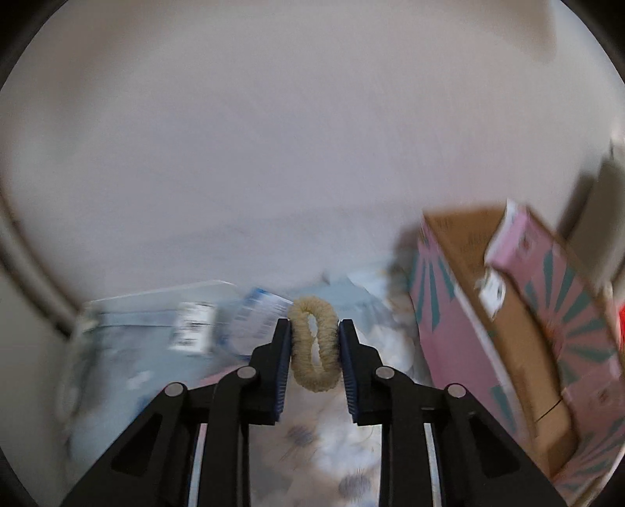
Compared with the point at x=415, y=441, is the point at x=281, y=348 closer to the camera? no
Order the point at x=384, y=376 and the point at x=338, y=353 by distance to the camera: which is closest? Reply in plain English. Weighing the point at x=384, y=376 against the point at x=338, y=353 for camera distance, the nearer is the point at x=384, y=376.
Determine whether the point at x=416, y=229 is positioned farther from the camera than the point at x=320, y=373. yes
